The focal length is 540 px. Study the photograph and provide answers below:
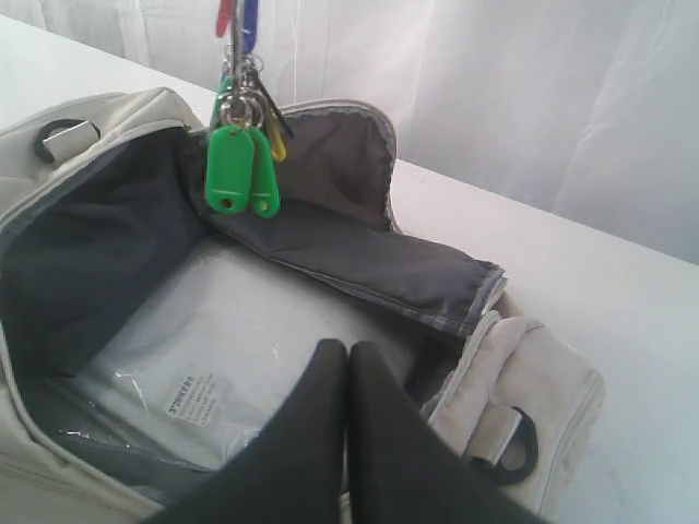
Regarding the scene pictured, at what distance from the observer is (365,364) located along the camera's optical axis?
0.10 m

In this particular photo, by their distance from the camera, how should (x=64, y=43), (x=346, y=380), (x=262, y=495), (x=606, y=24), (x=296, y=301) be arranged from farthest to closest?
(x=64, y=43) → (x=606, y=24) → (x=296, y=301) → (x=346, y=380) → (x=262, y=495)

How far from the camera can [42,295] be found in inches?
13.30

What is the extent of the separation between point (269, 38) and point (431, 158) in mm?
333

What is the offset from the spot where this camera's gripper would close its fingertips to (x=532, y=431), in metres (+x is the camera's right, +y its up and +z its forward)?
(0.107, -0.080, 0.194)

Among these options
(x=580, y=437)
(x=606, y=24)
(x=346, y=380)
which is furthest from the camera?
(x=606, y=24)

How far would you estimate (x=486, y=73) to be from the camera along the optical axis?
74.8 centimetres

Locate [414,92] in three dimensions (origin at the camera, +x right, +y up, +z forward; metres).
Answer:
(0.099, 0.220, 0.810)

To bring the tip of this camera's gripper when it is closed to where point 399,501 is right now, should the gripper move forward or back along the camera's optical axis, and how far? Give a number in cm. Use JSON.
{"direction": "back", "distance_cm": 5.8}

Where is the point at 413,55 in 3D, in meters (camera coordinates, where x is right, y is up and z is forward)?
(0.094, 0.266, 0.782)

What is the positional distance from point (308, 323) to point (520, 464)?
192mm

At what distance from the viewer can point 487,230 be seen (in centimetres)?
68.3

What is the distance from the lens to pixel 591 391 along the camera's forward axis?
34.2cm

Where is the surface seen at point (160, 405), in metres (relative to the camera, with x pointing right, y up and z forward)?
(-0.123, -0.109, 0.353)

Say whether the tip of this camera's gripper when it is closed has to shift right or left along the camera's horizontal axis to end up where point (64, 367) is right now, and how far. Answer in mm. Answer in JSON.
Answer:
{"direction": "left", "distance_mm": 179}

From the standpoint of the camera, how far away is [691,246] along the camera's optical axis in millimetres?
751

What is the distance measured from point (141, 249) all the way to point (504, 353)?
270 millimetres

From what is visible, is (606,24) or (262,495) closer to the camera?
(262,495)

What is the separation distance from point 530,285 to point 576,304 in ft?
0.17

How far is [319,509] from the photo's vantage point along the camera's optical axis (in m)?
0.06

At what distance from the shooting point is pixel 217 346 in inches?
15.72

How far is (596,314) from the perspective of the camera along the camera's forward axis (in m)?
0.59

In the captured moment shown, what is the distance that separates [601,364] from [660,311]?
128 mm

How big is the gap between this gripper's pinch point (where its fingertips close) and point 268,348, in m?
0.30

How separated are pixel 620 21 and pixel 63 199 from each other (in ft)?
2.06

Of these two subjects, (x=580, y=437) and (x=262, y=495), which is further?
(x=580, y=437)
